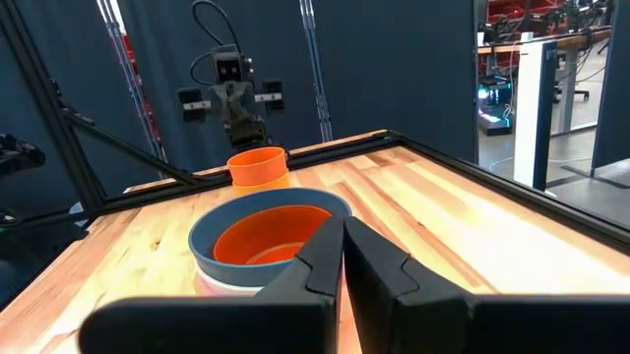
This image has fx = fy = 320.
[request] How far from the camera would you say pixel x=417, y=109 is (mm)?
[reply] About 1599 mm.
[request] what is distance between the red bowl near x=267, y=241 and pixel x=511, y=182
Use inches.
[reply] About 14.9 in.
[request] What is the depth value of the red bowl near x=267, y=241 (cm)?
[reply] About 35.2 cm.
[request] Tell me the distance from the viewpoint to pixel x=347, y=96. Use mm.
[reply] About 1519 mm.
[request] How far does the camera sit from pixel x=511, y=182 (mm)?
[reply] About 480 mm.
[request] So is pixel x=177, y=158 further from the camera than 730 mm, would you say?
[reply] Yes.
